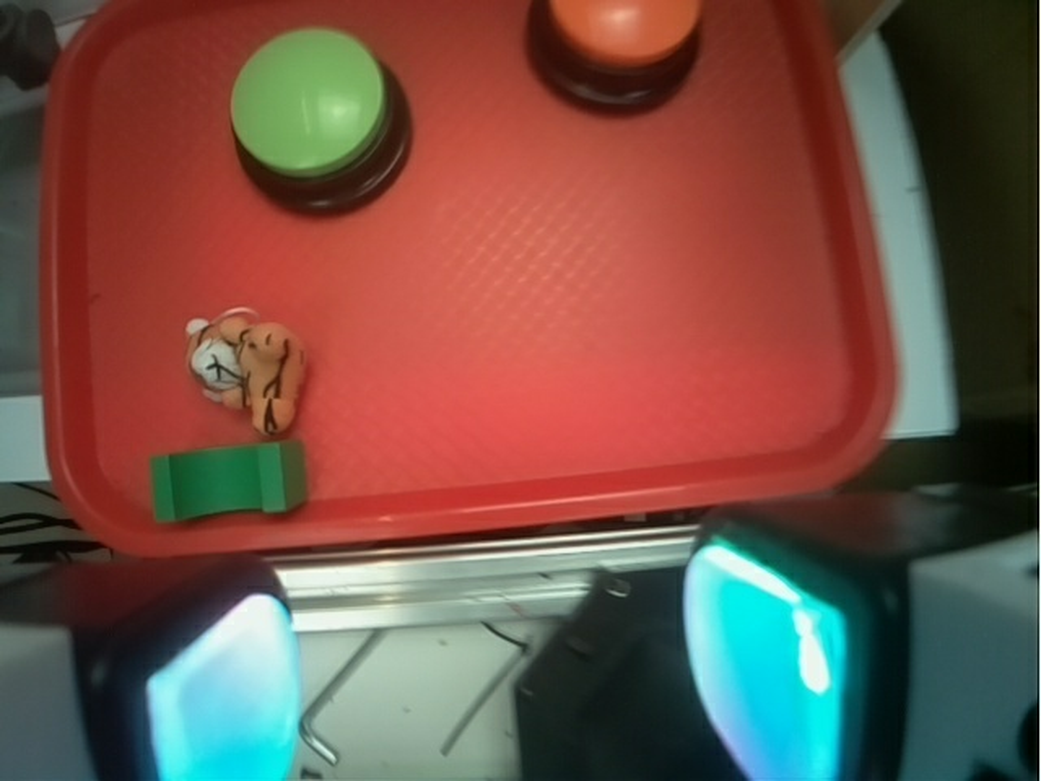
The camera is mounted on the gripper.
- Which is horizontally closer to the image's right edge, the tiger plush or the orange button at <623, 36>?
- The orange button.
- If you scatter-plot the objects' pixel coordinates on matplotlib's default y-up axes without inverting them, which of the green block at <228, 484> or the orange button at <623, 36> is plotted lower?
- The orange button.
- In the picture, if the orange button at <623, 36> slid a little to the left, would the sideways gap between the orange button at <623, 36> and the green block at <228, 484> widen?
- No.
